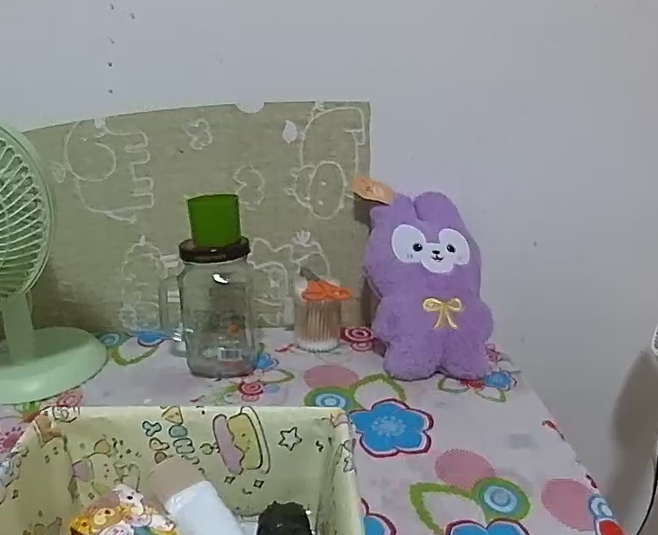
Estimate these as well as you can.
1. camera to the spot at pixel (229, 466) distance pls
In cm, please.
30.6 centimeters
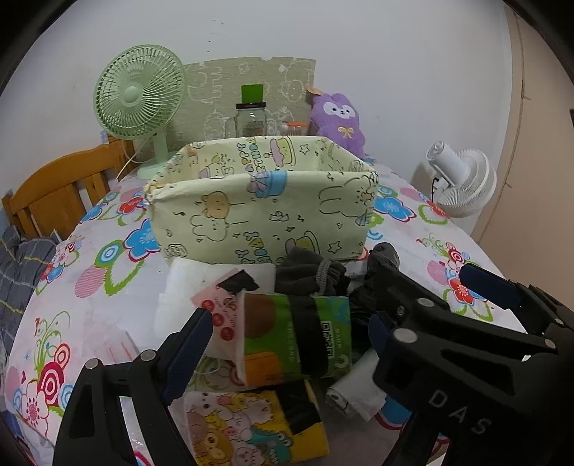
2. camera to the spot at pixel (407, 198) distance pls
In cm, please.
36.0 centimeters
